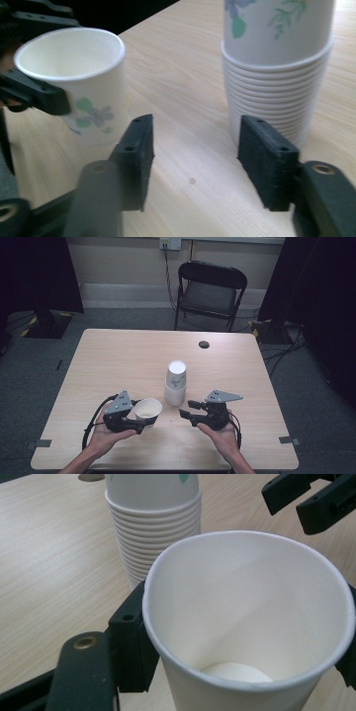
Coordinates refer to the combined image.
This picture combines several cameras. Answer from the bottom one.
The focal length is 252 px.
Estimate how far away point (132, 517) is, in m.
0.174
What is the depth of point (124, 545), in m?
0.197
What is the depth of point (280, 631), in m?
0.104
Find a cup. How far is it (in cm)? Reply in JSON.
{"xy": [249, 605], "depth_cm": 10.9}
